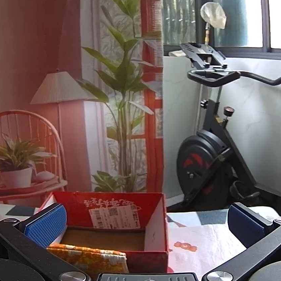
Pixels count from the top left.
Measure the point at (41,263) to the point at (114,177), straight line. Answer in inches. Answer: It's about 45.9 in.
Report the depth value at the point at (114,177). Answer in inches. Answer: 47.8 in from the camera.
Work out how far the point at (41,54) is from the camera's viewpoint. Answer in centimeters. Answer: 92.0 cm.
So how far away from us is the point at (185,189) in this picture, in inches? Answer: Around 62.7 in.
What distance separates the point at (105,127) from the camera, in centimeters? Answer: Somewhere near 112.9 cm.
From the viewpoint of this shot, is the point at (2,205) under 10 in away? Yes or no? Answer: No.
